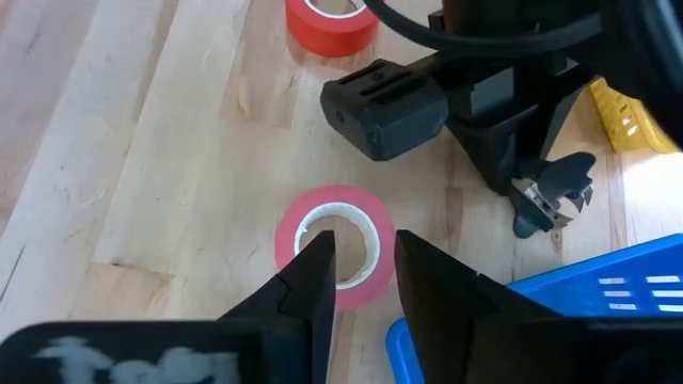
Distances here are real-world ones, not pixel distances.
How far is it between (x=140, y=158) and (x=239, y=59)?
85 millimetres

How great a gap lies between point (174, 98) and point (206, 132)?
0.098 ft

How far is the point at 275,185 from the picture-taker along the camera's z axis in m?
0.202

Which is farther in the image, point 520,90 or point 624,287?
point 624,287

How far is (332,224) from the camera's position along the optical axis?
7.84 inches

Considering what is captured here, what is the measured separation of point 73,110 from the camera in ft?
0.656

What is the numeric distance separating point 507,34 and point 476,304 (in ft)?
0.356

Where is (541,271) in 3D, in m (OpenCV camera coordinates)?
(0.121, 0.049, 0.207)

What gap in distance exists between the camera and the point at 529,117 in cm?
17.8

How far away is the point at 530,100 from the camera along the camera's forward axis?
165mm

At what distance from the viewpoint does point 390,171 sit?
0.697 feet

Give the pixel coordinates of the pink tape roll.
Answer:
(336, 244)

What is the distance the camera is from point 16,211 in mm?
183

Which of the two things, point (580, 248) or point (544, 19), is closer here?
point (544, 19)

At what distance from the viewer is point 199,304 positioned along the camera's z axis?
7.15 inches

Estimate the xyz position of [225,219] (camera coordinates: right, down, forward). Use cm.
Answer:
(-6.4, 1.6, 19.4)

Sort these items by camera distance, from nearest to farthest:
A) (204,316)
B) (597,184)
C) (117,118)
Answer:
(204,316) → (117,118) → (597,184)

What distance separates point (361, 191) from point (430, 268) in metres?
0.101
